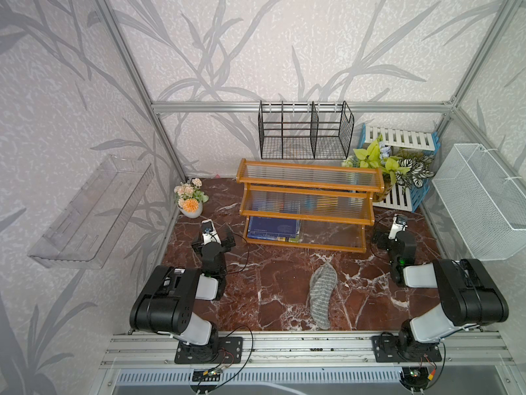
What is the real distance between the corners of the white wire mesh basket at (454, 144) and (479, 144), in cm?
9.7
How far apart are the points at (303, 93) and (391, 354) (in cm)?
94.2
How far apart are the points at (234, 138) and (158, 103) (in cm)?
31.7
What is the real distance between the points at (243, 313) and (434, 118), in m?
1.084
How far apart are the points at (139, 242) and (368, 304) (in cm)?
87.2
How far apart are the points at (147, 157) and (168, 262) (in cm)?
43.0
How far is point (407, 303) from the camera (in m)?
0.843
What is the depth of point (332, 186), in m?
0.805
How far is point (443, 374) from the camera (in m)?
0.696
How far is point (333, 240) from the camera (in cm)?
100.3
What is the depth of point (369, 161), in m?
0.948
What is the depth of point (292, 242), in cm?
97.1
